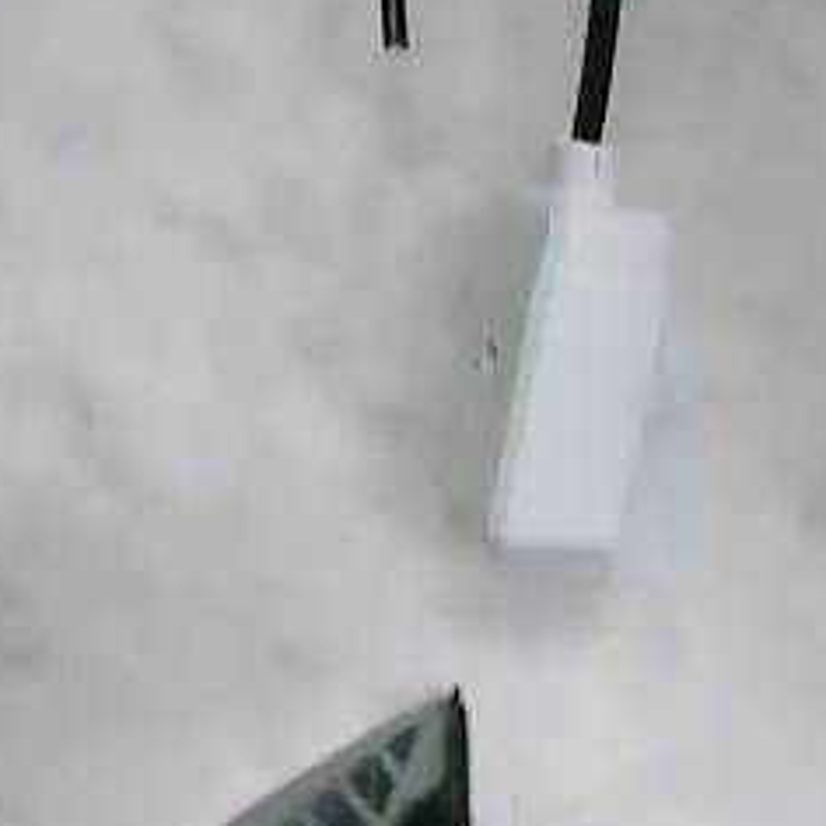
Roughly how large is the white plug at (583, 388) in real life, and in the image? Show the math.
Real span ≈ 5.4 cm
Endpoints: (547, 552), (623, 207)
Apparent span = √((623 − 547)² + (552 − 207)²) = 353 px
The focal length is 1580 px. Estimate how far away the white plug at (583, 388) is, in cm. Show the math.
Distance = focal length × real span / apparent span = 1580 × 5.4 / 353 = 24.2 cm
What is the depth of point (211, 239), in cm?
23.8
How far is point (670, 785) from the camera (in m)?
0.25
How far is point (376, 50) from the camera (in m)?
0.23
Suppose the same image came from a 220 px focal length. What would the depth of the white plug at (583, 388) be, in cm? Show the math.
Distance = focal length × real span / apparent span = 220 × 5.4 / 353 = 3.4 cm
